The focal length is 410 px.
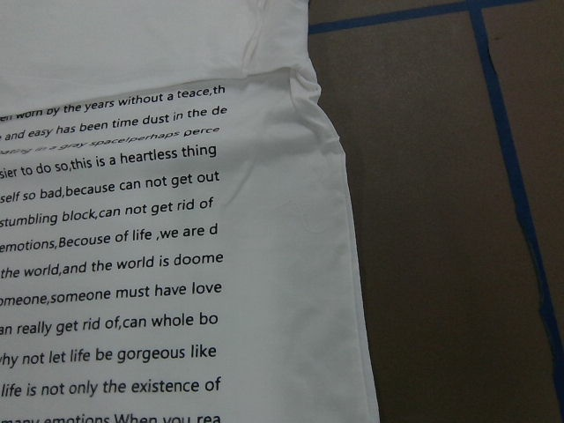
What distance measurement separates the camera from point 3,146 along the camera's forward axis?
0.372m

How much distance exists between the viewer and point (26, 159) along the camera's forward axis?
355 mm

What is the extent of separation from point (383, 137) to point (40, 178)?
29.4cm

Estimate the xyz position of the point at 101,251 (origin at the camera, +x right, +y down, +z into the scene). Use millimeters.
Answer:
(-146, 33, 329)

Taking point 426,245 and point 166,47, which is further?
point 166,47

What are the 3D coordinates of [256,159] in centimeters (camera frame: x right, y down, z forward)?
(-2.2, -4.1, 33.1)

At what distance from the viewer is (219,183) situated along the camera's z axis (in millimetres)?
332

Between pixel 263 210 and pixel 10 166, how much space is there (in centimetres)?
23.1

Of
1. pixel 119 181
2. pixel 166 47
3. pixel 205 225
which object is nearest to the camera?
pixel 205 225

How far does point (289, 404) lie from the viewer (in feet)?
0.897

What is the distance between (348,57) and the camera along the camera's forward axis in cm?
34.9

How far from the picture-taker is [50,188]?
0.352m

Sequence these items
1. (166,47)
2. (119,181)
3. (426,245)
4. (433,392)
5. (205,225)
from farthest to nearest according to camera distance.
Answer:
1. (166,47)
2. (119,181)
3. (205,225)
4. (426,245)
5. (433,392)

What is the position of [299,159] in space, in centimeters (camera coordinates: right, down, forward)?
(1.3, -4.1, 32.6)

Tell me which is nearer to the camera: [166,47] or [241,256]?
[241,256]

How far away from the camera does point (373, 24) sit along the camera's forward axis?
0.356m

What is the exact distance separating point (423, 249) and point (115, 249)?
9.38 inches

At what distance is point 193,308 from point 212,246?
4.9 cm

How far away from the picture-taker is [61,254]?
33.1cm

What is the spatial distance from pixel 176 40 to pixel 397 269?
28.5 centimetres

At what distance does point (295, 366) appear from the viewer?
28.0 centimetres

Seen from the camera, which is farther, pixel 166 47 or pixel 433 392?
pixel 166 47

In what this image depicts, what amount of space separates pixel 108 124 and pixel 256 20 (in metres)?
0.163
